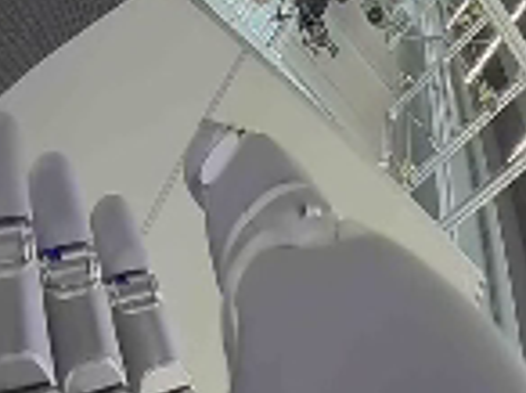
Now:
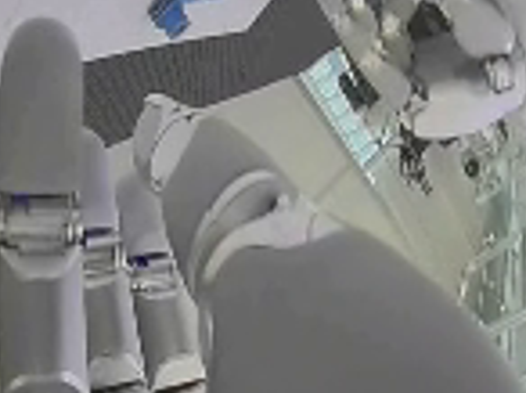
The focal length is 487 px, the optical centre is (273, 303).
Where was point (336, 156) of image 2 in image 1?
[232, 47]
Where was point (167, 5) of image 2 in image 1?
out of view
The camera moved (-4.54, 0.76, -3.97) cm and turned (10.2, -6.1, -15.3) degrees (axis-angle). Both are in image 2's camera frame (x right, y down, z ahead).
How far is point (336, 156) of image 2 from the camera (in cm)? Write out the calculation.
Same point in image 1: (232, 47)
Lens distortion: too large to triangulate
Depth by eye ~ 152.4 cm
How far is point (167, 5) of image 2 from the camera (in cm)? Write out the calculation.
Same point in image 1: out of view, so can't triangulate
Depth by eye ~ 26.6 cm
